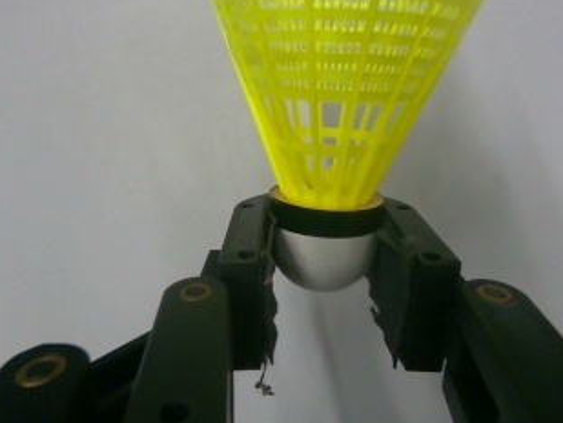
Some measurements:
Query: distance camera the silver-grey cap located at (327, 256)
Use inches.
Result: 3.0 inches
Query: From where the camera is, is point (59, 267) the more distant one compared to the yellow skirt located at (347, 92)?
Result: yep
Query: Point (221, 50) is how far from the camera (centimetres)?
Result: 16.8 centimetres
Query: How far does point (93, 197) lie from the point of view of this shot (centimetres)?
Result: 15.9 centimetres
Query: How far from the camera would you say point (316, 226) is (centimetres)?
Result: 7.4 centimetres
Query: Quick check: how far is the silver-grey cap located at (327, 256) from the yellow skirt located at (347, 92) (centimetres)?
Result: 3.1 centimetres
